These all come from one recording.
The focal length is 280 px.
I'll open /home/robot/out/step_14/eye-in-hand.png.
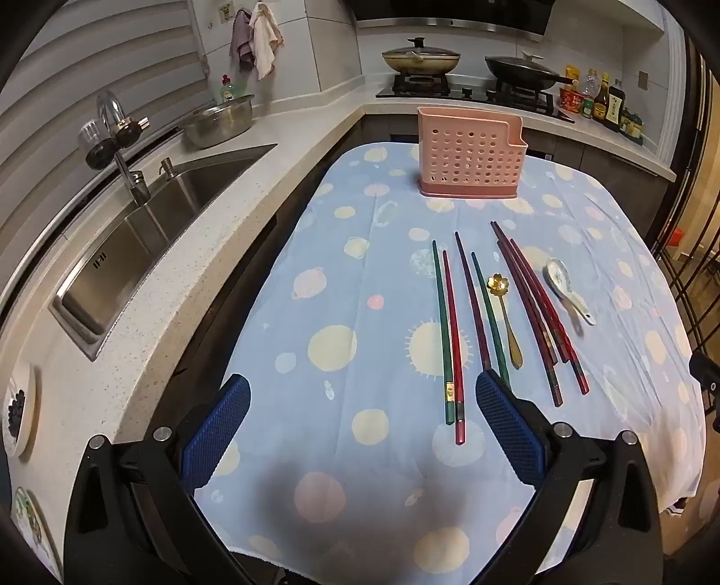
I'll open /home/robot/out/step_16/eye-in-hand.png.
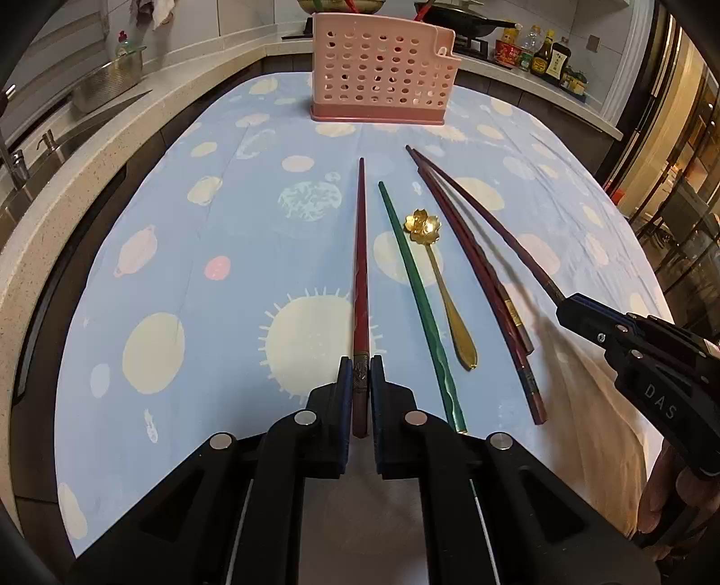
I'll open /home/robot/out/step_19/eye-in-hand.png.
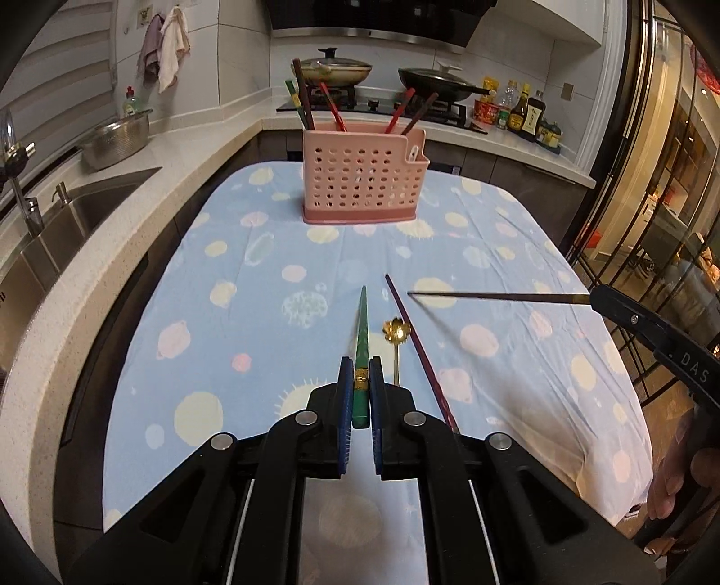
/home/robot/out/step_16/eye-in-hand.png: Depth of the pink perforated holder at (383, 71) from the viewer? 24.6 cm
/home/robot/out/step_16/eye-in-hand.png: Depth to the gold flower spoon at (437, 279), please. 17.9 cm
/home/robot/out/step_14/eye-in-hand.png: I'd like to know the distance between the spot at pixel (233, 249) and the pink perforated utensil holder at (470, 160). 37.9 cm
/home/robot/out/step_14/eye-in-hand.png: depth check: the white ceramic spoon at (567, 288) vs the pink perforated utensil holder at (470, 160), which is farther The pink perforated utensil holder
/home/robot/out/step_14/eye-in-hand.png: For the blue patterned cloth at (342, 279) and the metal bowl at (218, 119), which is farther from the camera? The metal bowl
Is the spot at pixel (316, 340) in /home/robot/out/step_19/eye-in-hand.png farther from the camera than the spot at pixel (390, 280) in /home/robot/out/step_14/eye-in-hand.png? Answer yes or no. No
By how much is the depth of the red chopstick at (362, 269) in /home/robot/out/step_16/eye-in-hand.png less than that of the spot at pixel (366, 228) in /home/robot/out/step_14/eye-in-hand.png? 22.1 cm
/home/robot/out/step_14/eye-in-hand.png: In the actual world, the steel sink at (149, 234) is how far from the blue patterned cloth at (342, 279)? 63.2 cm
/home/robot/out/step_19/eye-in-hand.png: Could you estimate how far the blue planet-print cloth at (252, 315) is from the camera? 28.1 cm
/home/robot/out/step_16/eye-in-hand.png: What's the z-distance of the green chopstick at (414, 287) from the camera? 17.3 cm
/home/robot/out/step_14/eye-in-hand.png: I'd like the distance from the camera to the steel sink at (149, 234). 58.9 cm
